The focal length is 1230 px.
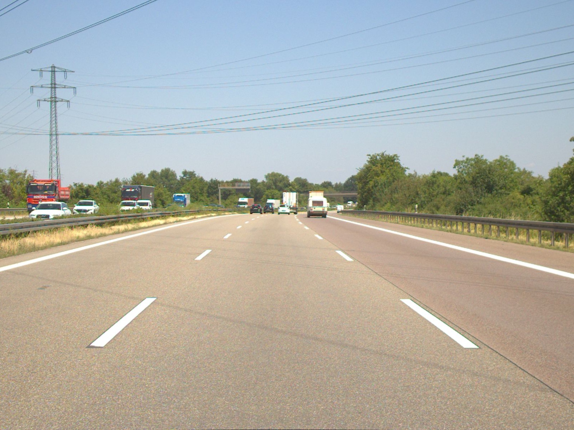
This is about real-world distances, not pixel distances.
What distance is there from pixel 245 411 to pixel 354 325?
625 centimetres

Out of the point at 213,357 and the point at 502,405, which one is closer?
the point at 502,405

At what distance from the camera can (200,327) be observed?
48.2 feet

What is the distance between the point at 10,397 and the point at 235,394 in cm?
173

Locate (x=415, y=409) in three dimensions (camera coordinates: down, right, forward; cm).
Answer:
(144, 96, 917)

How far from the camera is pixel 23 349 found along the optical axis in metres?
12.4

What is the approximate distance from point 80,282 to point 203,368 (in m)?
11.4

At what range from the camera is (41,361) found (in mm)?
11488

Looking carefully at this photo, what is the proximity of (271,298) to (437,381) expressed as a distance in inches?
346

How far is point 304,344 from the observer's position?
1294 centimetres

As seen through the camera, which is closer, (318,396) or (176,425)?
(176,425)

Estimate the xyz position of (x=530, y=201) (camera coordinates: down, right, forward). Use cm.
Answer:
(-80, 1434, 7236)

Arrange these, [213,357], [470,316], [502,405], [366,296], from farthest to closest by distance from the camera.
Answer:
[366,296] → [470,316] → [213,357] → [502,405]

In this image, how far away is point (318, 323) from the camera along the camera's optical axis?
15.2m

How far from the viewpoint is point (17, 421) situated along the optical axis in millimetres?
8423

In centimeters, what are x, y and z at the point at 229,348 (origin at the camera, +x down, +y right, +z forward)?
(137, -60, 1270)

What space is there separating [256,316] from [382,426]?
757 centimetres

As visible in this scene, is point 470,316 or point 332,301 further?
point 332,301

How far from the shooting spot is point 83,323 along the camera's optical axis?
15.0 m

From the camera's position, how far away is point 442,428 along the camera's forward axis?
8.27 meters

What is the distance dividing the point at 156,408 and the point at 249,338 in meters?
4.76

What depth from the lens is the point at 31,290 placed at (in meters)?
20.3

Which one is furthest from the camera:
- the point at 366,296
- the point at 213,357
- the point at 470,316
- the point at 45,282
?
the point at 45,282
